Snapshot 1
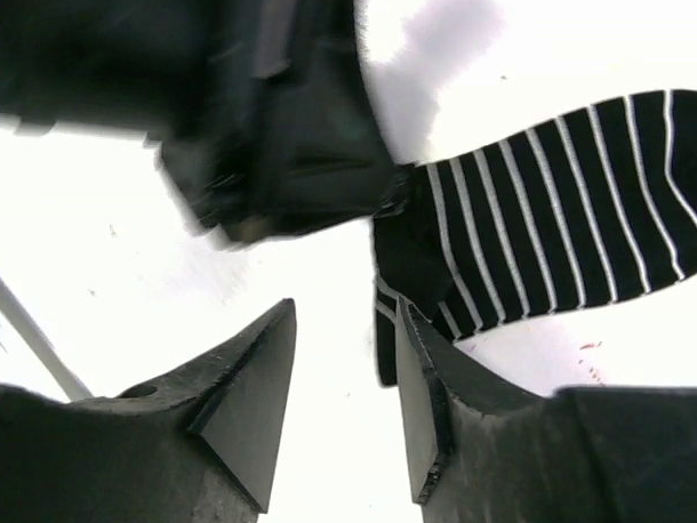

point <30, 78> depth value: 3.8 inches.
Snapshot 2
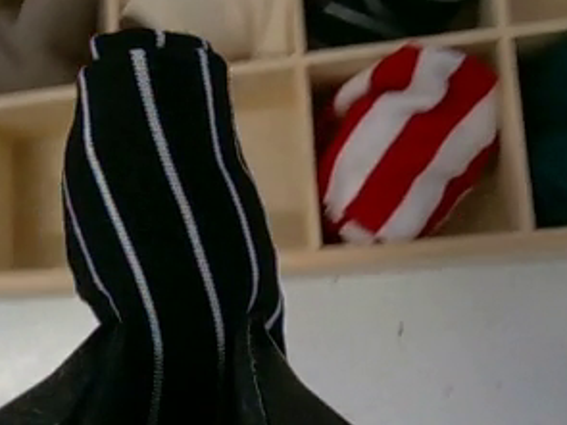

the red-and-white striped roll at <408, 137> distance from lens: 11.3 inches.
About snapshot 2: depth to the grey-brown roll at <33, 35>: 12.5 inches.
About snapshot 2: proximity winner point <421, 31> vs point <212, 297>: Point <212, 297>.
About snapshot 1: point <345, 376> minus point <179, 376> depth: 5.4 inches.
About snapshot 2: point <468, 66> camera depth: 11.3 inches.
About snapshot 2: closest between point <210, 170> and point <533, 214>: Point <210, 170>.
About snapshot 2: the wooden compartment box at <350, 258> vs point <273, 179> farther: Point <273, 179>.
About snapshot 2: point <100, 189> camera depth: 4.9 inches.
